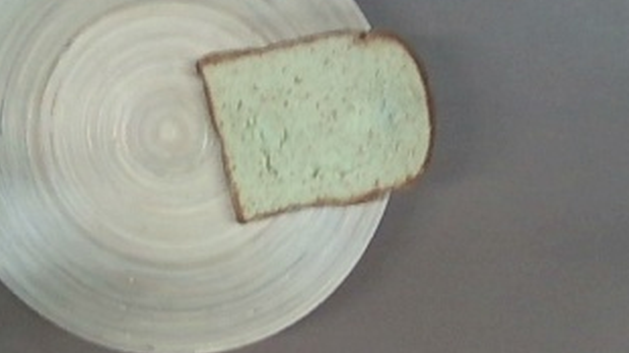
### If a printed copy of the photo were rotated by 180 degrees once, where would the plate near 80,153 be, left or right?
right

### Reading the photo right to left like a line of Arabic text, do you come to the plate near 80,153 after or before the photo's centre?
after

